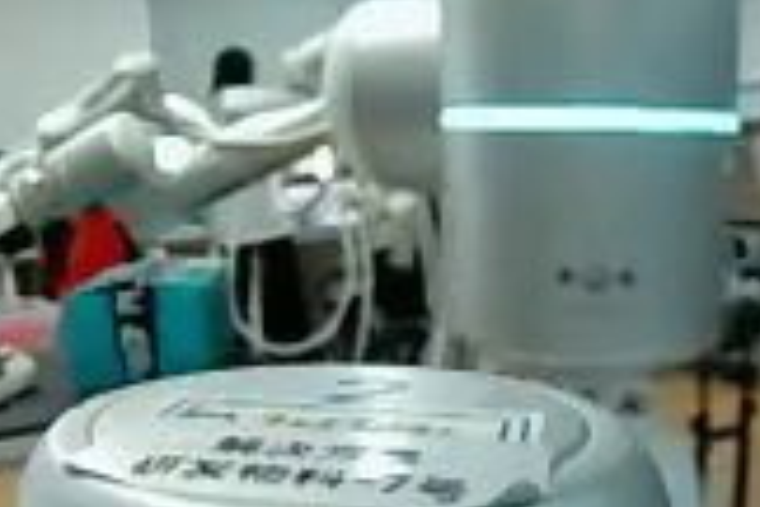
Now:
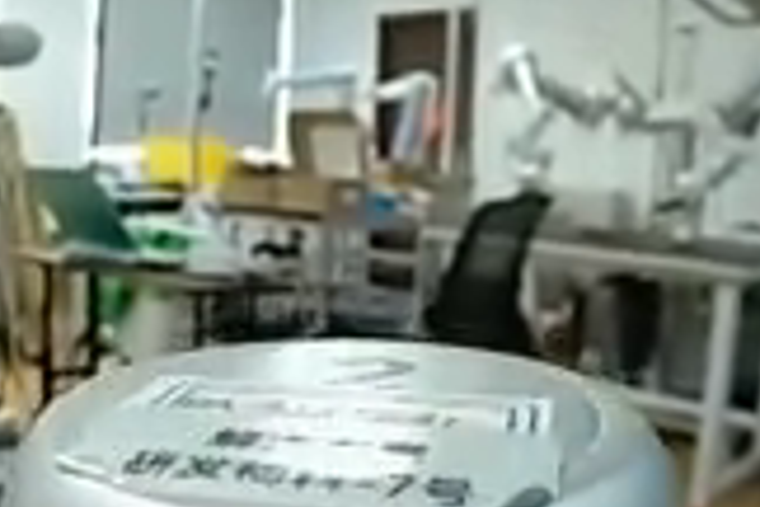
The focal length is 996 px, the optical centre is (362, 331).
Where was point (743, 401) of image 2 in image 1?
out of view
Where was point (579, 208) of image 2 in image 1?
out of view
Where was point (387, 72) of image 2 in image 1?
out of view
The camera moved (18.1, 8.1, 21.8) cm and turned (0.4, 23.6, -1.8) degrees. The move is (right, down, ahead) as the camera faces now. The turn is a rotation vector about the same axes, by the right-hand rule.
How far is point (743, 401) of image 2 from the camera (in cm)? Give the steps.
Match in image 1: out of view, so can't triangulate
Depth ~ 336.7 cm
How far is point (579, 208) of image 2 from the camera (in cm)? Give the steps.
Match in image 1: out of view, so can't triangulate
Depth ~ 374.9 cm
